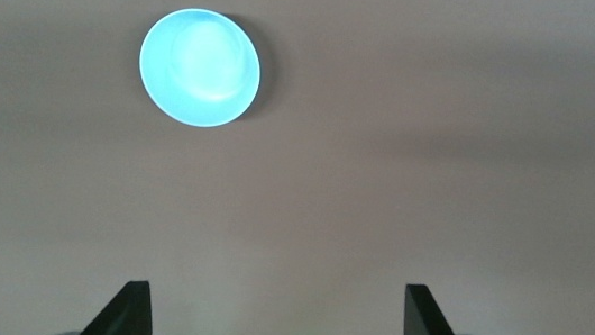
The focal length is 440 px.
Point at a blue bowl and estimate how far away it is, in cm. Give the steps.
Pixel: (199, 60)
Opposite edges: (139, 68), (258, 68)
Size in the image = 258 - 139 = 119 px
Real size ~ 11.9 cm
Depth = focal length * real size / size in the image = 440 * 11.9 / 119 = 44.0 cm
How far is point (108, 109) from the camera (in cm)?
49.7
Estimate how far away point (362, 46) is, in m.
0.46
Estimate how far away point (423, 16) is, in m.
0.45
